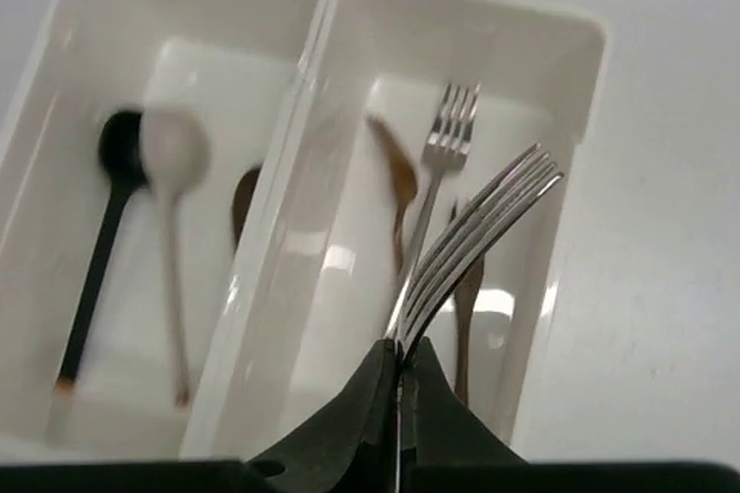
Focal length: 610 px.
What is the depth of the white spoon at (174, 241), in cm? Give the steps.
Physical span ≈ 15.6 cm
Edges: (174, 109), (174, 373)
Span in pixels = 373 − 109 = 264 px
Distance from the camera = focal length × physical span / span in pixels = 610 × 15.6 / 264 = 36.0 cm
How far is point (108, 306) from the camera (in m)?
0.370
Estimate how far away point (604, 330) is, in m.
0.361
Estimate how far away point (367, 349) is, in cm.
36.0
